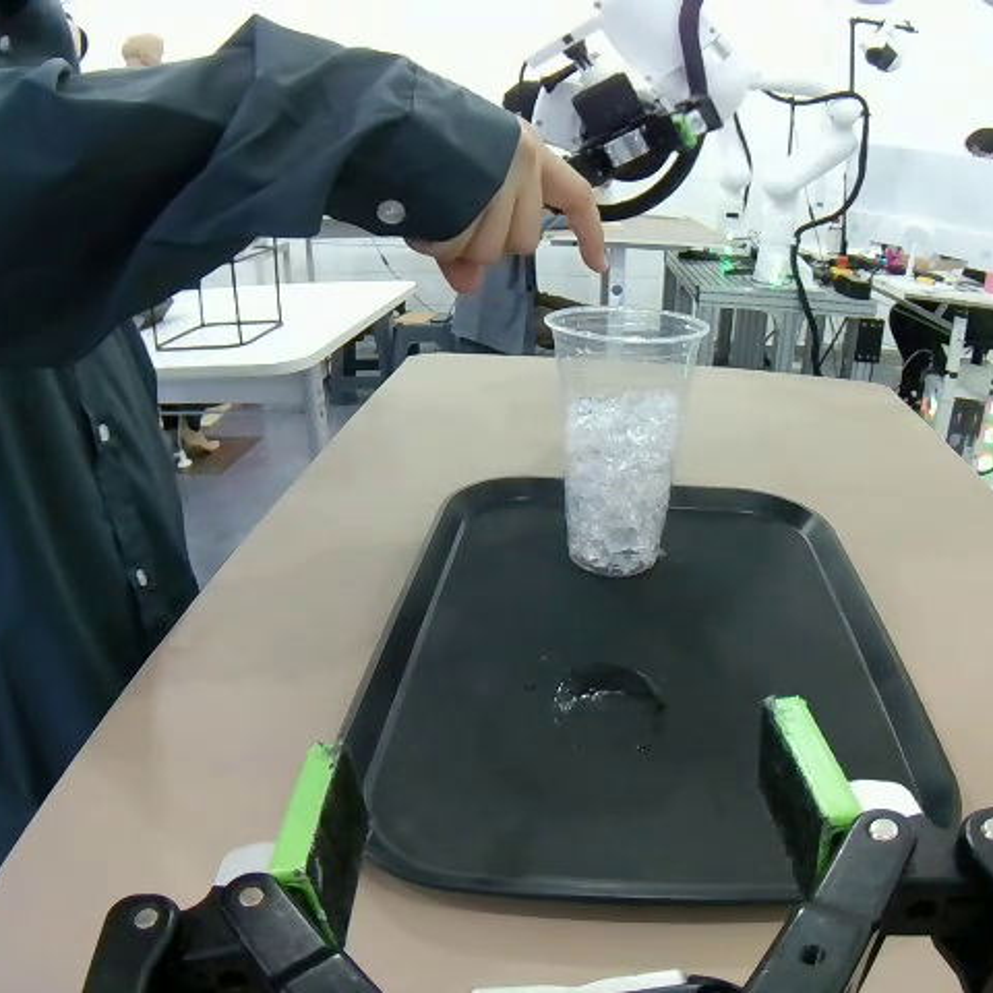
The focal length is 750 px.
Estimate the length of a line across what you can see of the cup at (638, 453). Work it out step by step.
Real size ≈ 15.9 cm
Opposite edges: (624, 308), (650, 568)
Size in pixels = √((650 - 624)² + (568 - 308)²) = 261 px
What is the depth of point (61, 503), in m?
0.351
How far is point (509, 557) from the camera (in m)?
0.466
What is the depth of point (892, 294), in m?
2.226
